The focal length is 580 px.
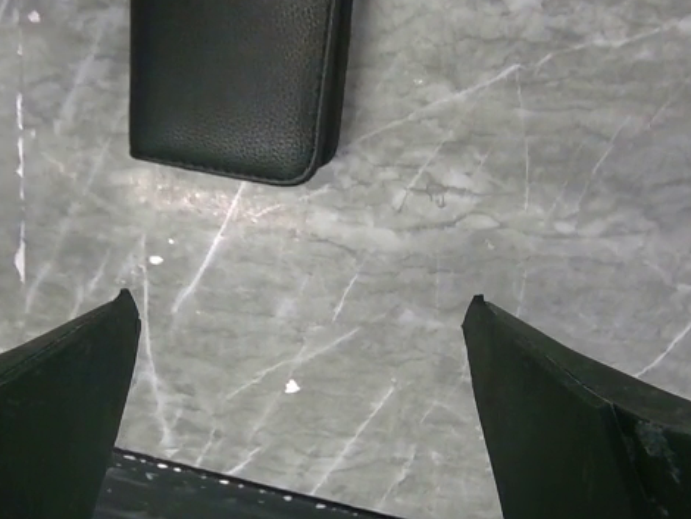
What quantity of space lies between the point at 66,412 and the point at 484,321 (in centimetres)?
9.0

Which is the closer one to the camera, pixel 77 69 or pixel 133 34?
pixel 133 34

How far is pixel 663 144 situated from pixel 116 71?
27.1 cm

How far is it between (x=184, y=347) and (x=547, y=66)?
0.805ft

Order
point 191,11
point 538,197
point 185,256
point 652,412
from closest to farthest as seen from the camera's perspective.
point 652,412 < point 191,11 < point 538,197 < point 185,256

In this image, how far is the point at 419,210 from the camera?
0.294 meters

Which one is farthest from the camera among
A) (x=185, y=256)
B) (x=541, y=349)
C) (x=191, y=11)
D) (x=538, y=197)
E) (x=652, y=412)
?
(x=185, y=256)

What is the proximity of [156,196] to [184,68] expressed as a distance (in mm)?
80

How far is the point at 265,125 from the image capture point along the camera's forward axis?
0.260 m

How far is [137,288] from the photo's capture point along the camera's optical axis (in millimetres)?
331

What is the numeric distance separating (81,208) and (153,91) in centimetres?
9.4

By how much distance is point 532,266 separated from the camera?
0.296m

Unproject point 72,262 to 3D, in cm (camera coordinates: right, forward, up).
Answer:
(-16.0, 33.1, -0.2)

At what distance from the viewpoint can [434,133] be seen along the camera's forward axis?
0.924 feet

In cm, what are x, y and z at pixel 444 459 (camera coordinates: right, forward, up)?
(5.7, 33.7, -11.4)

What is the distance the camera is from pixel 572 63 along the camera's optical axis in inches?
10.40

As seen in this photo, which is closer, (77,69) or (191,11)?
(191,11)

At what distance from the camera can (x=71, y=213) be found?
1.056 ft

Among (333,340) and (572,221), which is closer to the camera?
(572,221)

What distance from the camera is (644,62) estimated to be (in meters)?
0.260

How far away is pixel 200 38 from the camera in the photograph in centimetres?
25.3

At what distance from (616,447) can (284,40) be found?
0.716 feet

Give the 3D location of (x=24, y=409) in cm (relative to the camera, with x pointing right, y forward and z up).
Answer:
(-5.2, 9.2, -2.4)
